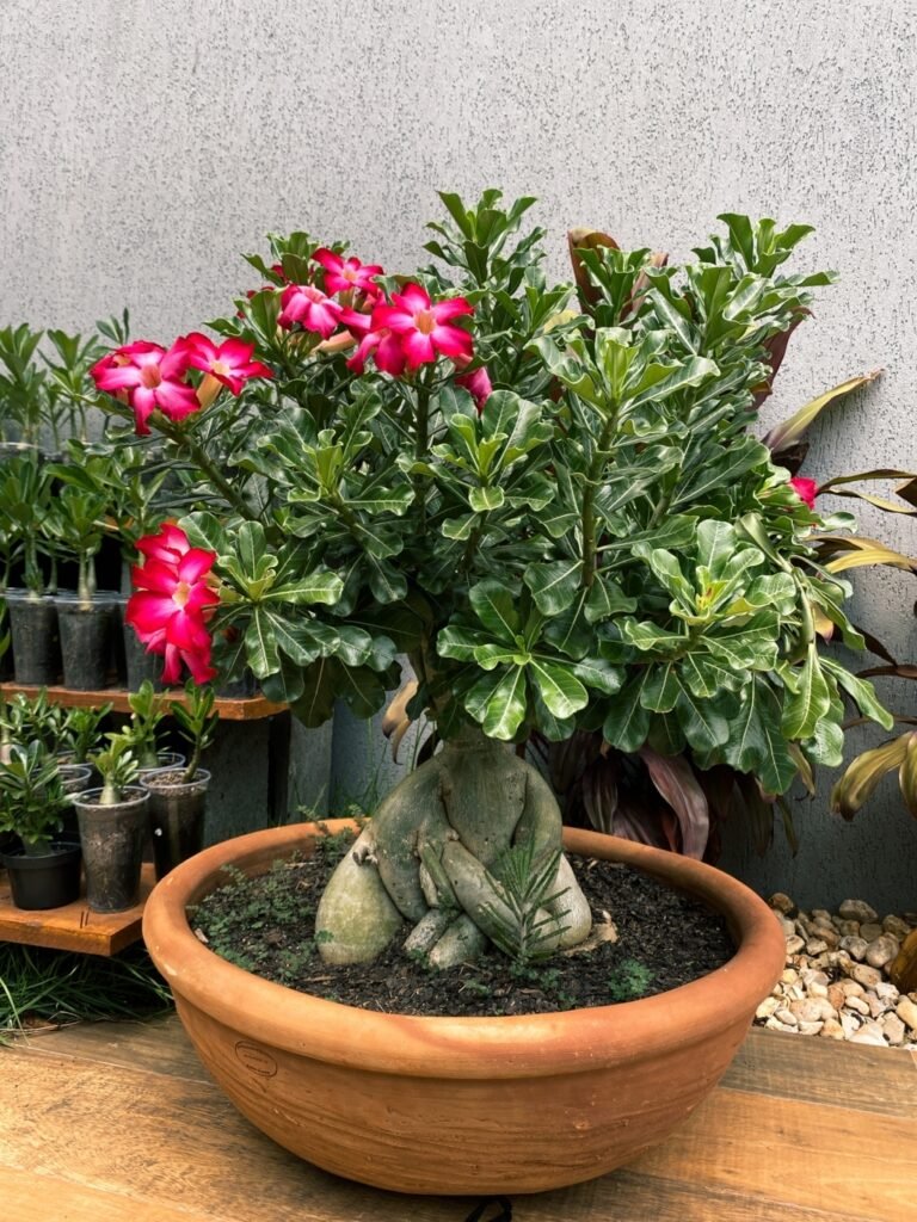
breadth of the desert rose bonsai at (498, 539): 57 centimetres.
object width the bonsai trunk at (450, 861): 18 centimetres.
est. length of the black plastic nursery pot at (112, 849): 12 centimetres.
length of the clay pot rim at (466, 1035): 40 centimetres.
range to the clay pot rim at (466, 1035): 92 centimetres.
